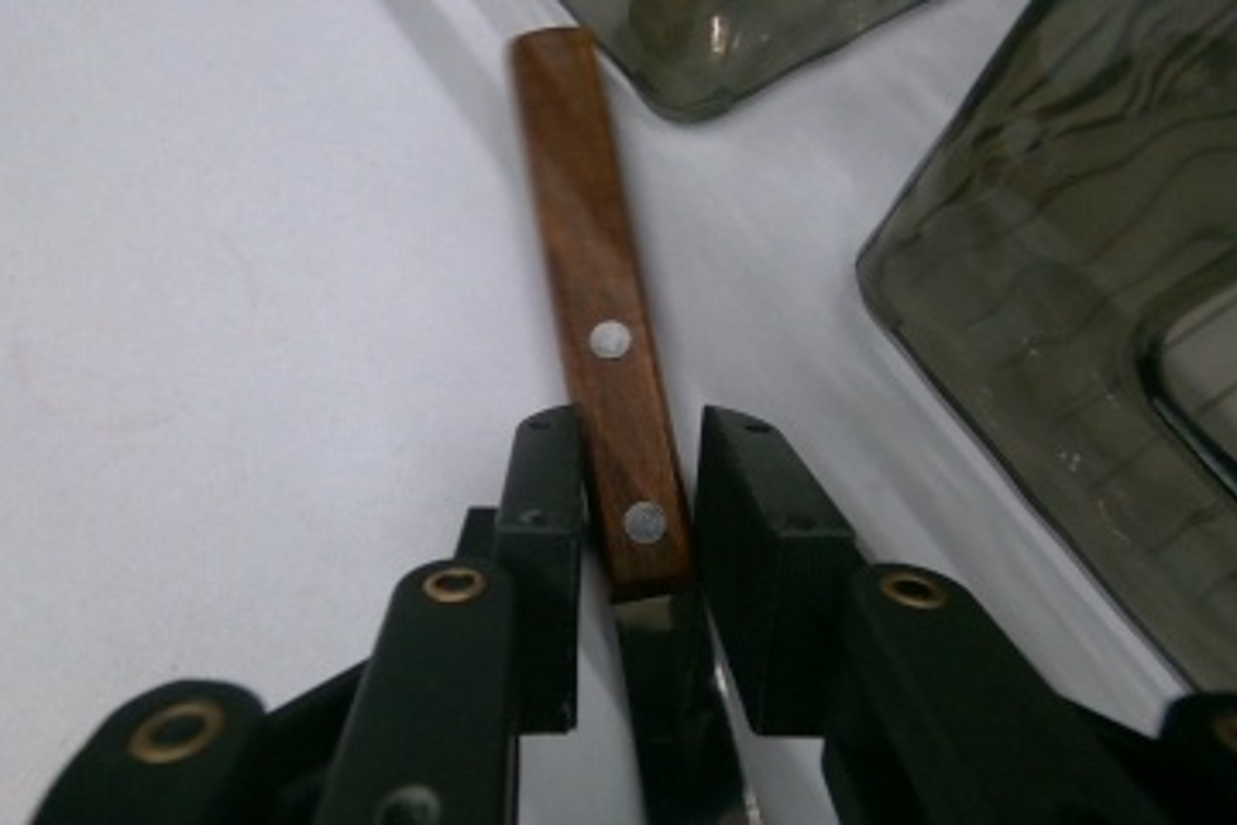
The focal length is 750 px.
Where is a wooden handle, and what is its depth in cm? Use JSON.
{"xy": [599, 300], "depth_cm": 10.0}
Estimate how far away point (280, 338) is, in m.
0.121
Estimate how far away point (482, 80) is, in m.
0.139
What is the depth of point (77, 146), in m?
0.135
